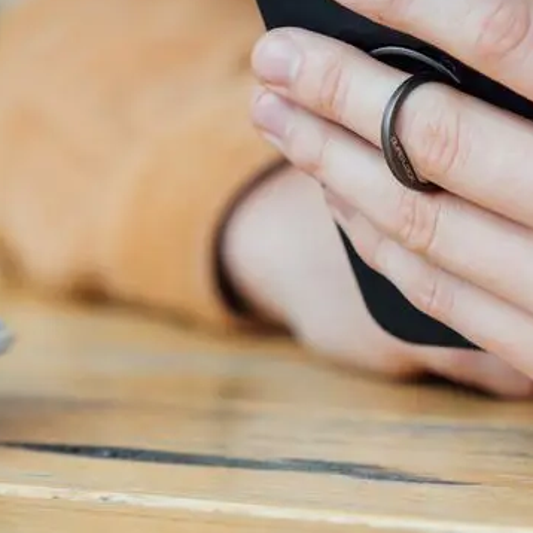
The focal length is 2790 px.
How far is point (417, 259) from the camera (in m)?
0.74
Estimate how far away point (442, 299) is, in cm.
73.4
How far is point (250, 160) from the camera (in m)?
0.92
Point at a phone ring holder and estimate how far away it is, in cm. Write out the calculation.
Pixel: (395, 107)
Endpoints: (402, 185), (414, 49)
Apparent size = sqrt((414 - 402)^2 + (185 - 49)^2) = 137 px
Actual size ≈ 3.4 cm
Distance = focal length * actual size / apparent size = 2790 * 3.4 / 137 = 69.2 cm
